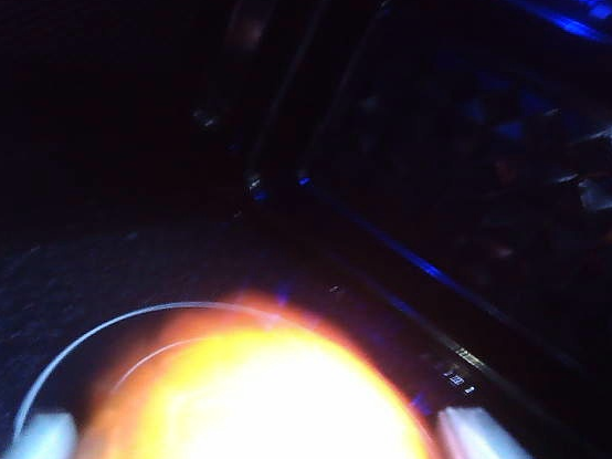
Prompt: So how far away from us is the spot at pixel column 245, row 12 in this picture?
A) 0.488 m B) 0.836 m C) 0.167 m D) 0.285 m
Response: D

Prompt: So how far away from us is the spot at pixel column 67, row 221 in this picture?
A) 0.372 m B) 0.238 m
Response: B

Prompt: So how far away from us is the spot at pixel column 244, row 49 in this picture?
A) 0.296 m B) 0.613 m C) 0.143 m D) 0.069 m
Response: A

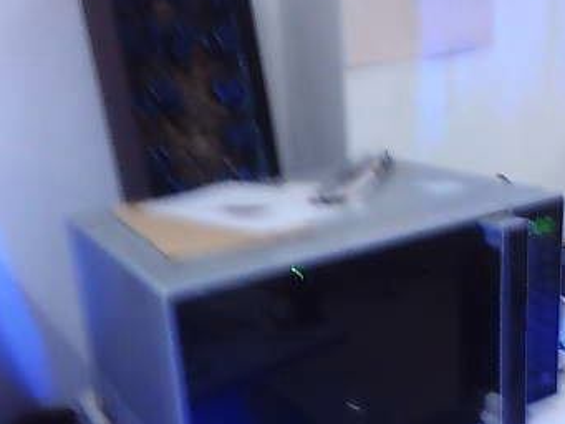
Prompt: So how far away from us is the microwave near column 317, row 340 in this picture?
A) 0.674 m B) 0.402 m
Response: A

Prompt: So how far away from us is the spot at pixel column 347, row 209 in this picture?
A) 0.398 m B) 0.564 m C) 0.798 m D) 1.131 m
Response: C

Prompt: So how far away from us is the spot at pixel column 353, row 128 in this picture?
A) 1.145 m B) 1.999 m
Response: A

